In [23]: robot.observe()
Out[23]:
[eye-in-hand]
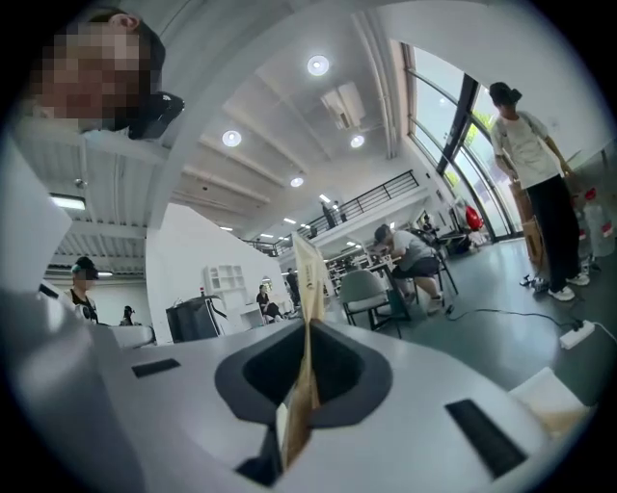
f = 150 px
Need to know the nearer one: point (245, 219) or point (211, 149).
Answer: Point (211, 149) sits closer.
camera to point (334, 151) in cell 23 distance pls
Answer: Roughly 5.96 m.
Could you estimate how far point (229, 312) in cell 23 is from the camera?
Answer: It's about 2.76 m away.
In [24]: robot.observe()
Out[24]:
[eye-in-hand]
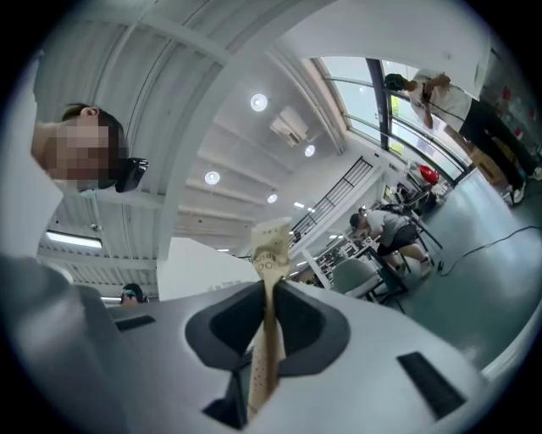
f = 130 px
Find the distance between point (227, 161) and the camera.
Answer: That's 5.14 m.
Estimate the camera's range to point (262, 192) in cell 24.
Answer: 7.59 m, roughly.
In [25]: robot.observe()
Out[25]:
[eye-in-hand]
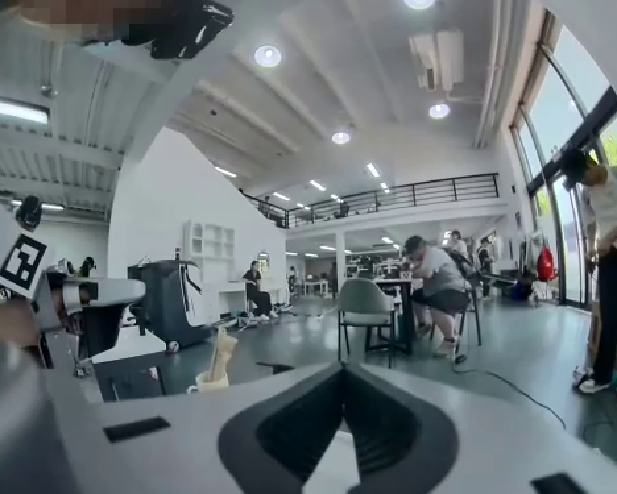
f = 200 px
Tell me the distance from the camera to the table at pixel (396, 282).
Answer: 1.65 m or so.
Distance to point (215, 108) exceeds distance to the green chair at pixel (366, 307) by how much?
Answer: 4.41 m, approximately.
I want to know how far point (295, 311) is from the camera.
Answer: Looks like 4.56 m.
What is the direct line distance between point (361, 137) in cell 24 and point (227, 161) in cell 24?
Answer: Close to 5.75 m.
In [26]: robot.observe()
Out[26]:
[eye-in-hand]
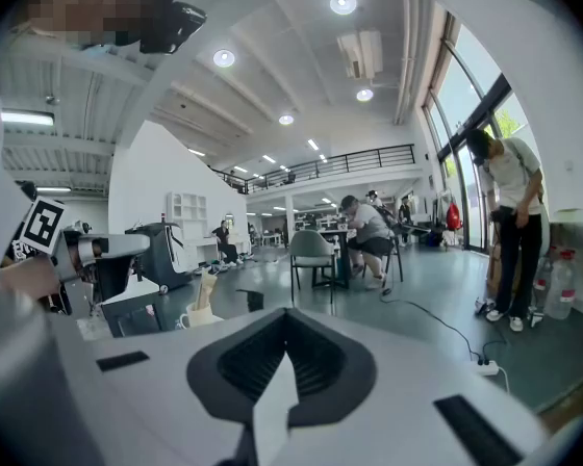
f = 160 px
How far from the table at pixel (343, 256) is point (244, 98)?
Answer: They're about 7.11 m apart.
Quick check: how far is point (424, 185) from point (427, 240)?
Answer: Best guess: 2.06 m.
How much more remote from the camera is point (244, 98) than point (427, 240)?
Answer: Close to 1.26 m.
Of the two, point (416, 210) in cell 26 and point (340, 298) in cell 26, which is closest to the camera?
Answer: Point (340, 298) in cell 26 sits closer.
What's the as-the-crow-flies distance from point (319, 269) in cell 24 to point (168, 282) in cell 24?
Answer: About 5.84 m.
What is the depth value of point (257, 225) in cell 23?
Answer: I'd say 8.79 m.
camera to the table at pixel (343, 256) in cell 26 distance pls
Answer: Around 1.89 m.
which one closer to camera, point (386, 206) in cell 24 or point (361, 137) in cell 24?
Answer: Point (386, 206) in cell 24 is nearer the lens.
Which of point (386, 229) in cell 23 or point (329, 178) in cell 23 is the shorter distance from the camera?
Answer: It's point (386, 229) in cell 23.
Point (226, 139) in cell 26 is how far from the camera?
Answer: About 7.23 m.
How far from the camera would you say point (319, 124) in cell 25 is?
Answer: Estimated at 6.73 m.
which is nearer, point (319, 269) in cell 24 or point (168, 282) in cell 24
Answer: Point (168, 282) in cell 24 is the nearer one.
